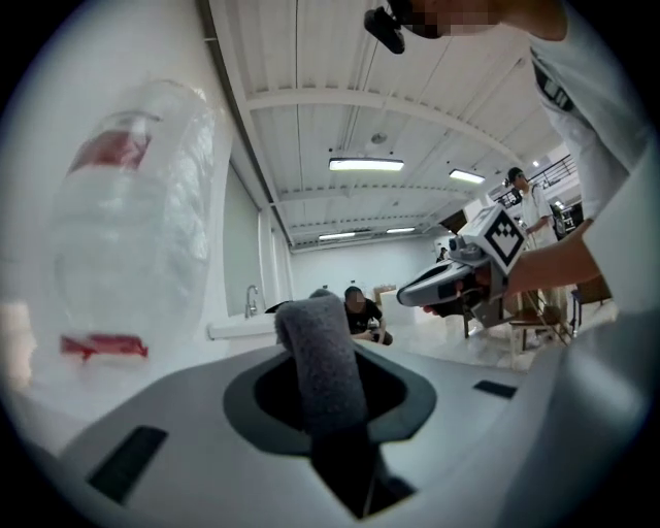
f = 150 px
- How much is the distance from point 308,156 to point 340,184 (meters)? Return JSON.
- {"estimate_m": 0.99}
- Depth reading at point 380,152 (meters)? Return JSON.
- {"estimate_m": 2.14}
- What's the depth of point 359,147 in this frame (meters)? Return JSON.
- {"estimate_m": 2.03}
- Taking depth into account, what's the distance between point 390,304 and point 359,147 (meters)? Return JSON.
- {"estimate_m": 3.02}
- In terms of distance to the camera, which is greater: point 308,156 or point 340,184? Return JSON.
- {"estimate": "point 340,184"}
